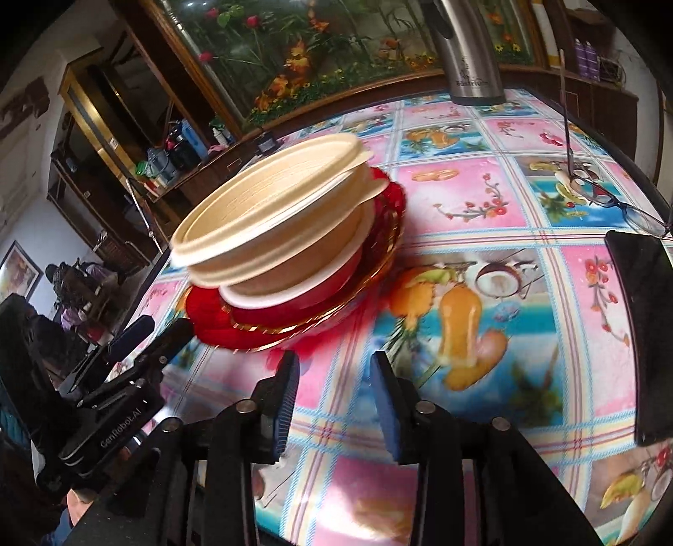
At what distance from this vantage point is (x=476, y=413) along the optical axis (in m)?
0.109

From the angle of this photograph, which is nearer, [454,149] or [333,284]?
[333,284]

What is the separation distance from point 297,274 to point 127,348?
17.4 cm

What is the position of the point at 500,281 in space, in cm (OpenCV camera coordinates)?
(11.4, -0.6, 14.8)

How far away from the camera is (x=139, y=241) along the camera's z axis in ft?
9.562

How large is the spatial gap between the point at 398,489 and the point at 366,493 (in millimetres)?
17

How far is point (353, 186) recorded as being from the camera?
0.124 metres

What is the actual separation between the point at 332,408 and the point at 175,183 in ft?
6.524

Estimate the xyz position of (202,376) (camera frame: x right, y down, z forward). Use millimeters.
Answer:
(-118, 79, 204)

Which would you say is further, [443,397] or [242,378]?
[242,378]

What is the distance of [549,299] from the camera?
0.403 feet

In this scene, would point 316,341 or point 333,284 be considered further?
point 316,341

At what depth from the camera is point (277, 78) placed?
102.4 centimetres

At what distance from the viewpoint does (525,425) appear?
0.299 feet

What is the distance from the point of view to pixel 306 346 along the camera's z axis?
0.599 ft

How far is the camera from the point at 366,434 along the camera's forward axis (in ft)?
0.413

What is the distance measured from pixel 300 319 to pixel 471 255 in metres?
0.130

